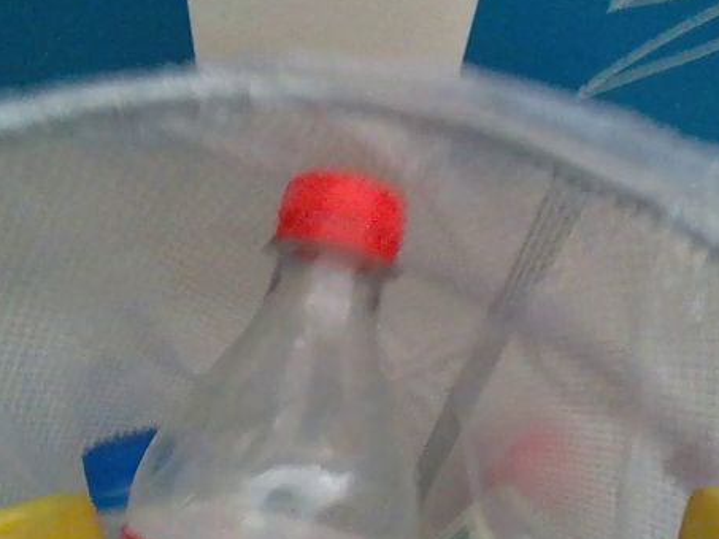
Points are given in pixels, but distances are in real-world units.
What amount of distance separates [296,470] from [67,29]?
0.831ft

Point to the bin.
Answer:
(665,309)

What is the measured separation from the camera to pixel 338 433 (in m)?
0.115

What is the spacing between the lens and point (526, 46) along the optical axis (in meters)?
0.286

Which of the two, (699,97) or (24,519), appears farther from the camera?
(699,97)

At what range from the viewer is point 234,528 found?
0.333 ft

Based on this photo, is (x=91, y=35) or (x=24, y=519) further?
(x=91, y=35)

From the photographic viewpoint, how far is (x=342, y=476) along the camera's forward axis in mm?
111

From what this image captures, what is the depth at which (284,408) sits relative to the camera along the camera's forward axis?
0.377 feet

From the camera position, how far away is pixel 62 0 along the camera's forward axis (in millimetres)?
271

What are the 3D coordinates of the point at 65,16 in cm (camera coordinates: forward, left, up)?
(27.7, 12.7, 11.0)

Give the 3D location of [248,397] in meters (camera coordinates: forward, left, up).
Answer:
(0.118, 0.021, -0.024)

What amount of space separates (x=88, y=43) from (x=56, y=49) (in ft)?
0.052

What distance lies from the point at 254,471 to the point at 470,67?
0.785ft

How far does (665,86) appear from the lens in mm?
301

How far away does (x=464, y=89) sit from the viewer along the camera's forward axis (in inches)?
12.01

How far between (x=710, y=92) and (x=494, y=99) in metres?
0.107
